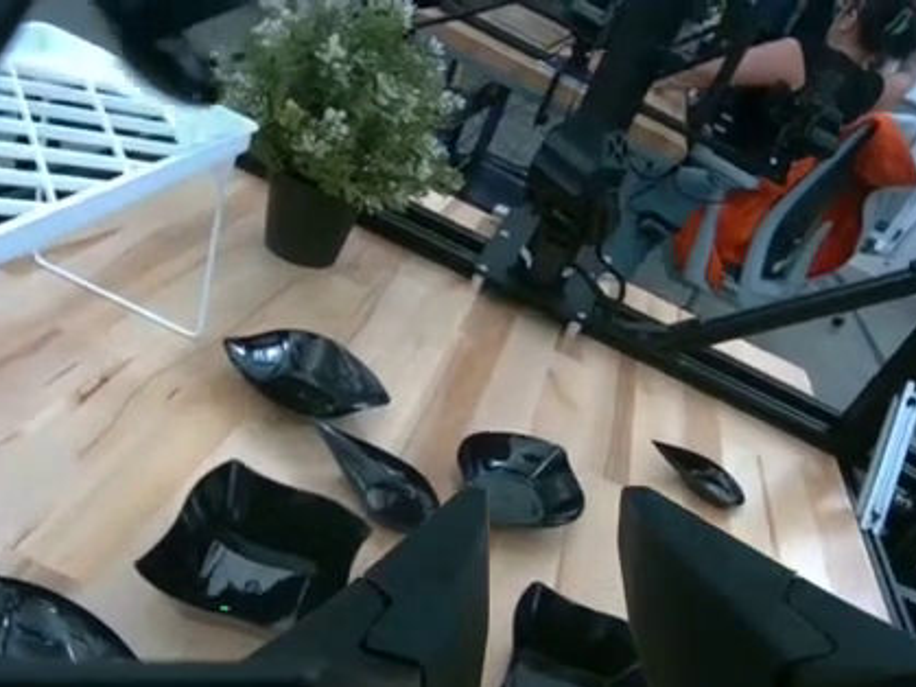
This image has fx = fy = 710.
1. In the picture from the camera on the wrist, what's the up/down difference between the plates at (248, 545) and the gripper's direction line?
down: 13.9 cm
2. what's the forward distance to the plates at (248, 545) from the fingertips along the tool axis
21.9 cm
3. Does the plates at (248, 545) appear on the left or right relative to the tool tip?
left
